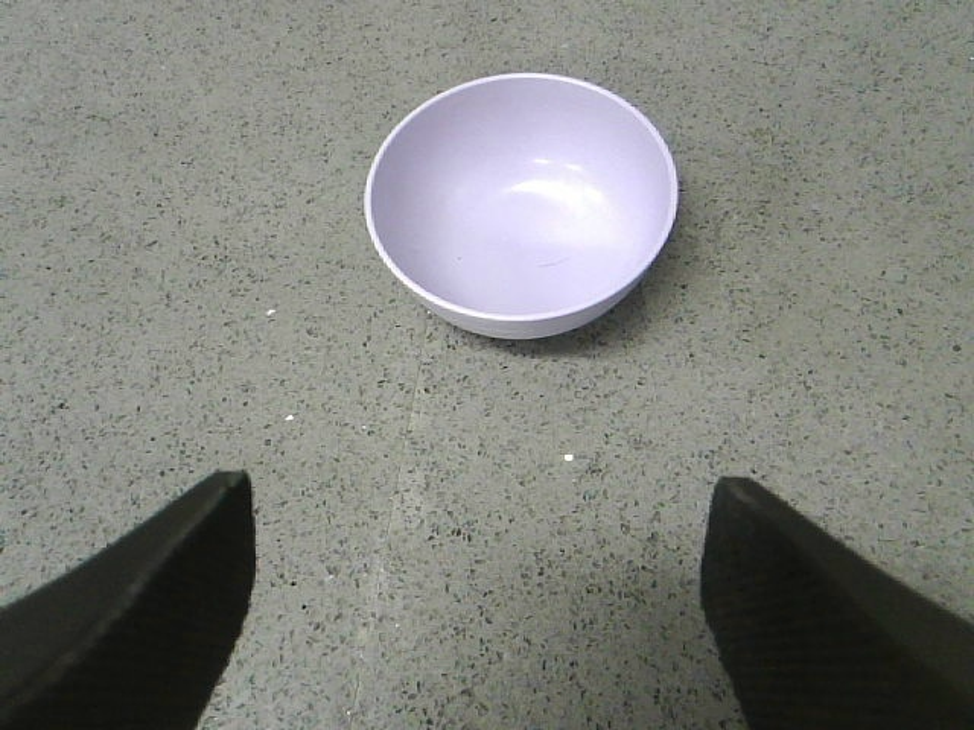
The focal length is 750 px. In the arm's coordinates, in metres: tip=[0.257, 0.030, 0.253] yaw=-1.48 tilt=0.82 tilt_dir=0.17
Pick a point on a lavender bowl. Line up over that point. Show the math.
Lavender bowl: at (521, 203)
Spot straight below the gripper: (512, 630)
Offset right in the picture ~ 0.006 m
Offset up in the picture ~ 0.198 m
Picture right, in the arm's axes = (cos(yaw), sin(yaw)) = (cos(-1.48), sin(-1.48)) = (0.091, -0.996)
Picture up, in the arm's axes = (-sin(yaw), cos(yaw)) = (0.996, 0.091)
Move = offset right * picture right + offset up * picture up = 0.006 * (0.091, -0.996) + 0.198 * (0.996, 0.091) = (0.198, 0.012) m
Goal = tip + move = (0.257, 0.030) + (0.198, 0.012) = (0.455, 0.042) m
Distance to move = sqrt(0.198**2 + 0.012**2) = 0.198 m
Lined up already (within 0.02 m)? 0.198 >= 0.02, so no
